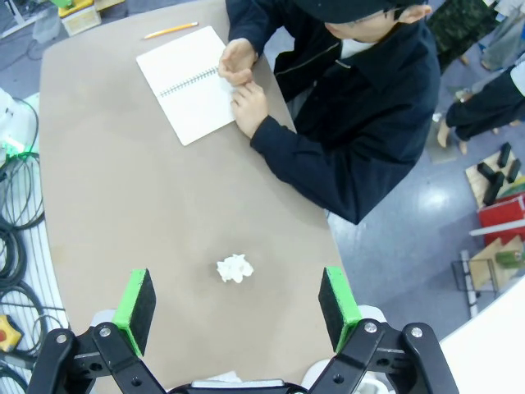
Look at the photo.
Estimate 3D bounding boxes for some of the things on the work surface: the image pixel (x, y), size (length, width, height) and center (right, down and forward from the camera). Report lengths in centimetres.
- crumpled white paper: [235, 268]; [6.0, 5.0, 1.8]; [-5.3, 13.9, 56.5] cm

